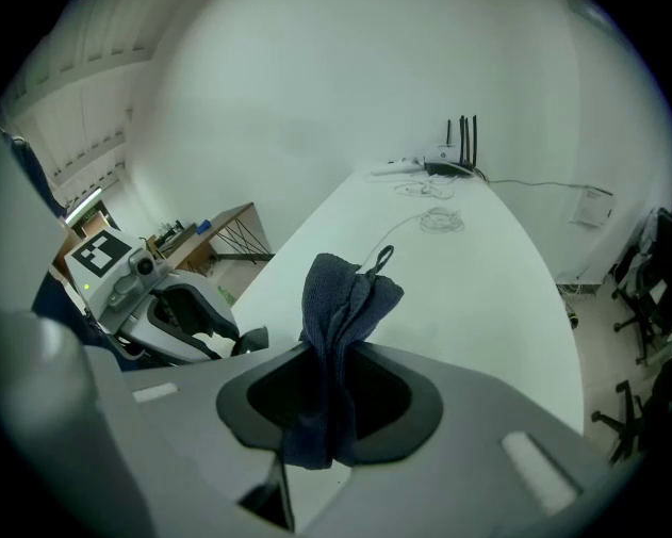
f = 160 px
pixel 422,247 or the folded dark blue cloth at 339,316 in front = folded dark blue cloth at 339,316
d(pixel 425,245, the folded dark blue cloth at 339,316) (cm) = 26.5
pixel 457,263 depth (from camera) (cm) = 23.6
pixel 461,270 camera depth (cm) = 22.5
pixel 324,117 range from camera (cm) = 62.7
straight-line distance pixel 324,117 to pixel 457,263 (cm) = 89.1
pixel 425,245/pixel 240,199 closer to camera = pixel 425,245
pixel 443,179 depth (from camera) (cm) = 45.5
